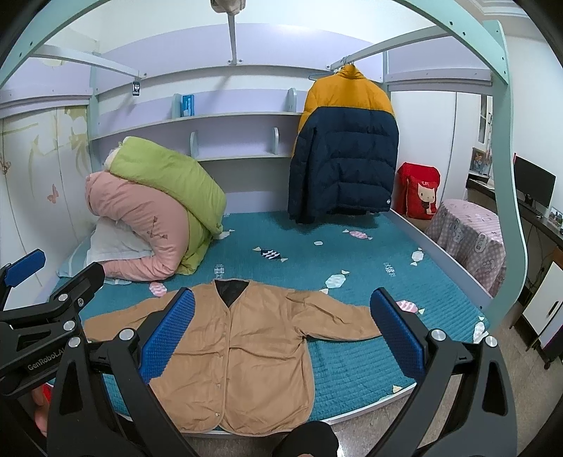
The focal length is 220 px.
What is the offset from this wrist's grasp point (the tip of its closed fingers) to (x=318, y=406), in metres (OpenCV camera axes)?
(0.097, 0.405, 0.270)

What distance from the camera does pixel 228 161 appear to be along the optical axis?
126.6 cm

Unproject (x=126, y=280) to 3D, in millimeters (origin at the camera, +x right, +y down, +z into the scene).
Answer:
(-658, 223, 752)

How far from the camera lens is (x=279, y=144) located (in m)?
1.268

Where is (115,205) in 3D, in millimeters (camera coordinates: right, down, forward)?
(-681, -97, 716)

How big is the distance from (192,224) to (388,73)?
1577 mm

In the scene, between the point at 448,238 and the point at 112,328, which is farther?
the point at 448,238

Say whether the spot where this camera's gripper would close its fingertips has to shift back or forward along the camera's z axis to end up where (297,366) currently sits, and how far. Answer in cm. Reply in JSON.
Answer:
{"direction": "forward", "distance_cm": 38.1}

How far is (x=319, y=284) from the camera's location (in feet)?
2.680

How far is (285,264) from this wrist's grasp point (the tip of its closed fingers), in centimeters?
80.2

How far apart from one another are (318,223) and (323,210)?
175 millimetres

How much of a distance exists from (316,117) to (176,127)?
0.846 metres

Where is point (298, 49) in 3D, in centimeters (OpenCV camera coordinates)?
(12.4, -114.8, 103.2)

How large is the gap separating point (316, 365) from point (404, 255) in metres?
0.747

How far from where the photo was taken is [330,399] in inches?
16.38

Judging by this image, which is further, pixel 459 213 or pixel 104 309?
pixel 459 213

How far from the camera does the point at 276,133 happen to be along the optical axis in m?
1.183

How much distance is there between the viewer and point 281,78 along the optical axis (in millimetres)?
1130

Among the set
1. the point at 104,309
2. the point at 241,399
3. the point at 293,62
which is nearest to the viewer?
the point at 241,399

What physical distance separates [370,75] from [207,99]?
112.3 cm

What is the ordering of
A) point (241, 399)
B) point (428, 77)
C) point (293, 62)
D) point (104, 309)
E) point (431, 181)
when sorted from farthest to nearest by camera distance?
point (431, 181) → point (293, 62) → point (428, 77) → point (104, 309) → point (241, 399)

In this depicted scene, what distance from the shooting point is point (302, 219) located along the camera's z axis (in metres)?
1.174

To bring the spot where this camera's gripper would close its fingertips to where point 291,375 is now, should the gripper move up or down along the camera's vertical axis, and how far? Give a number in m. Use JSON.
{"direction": "down", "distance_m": 0.357}

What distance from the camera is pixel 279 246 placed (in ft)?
3.456

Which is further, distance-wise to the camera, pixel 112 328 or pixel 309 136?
pixel 309 136

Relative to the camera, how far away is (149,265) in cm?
72.5

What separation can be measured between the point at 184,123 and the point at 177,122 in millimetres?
49
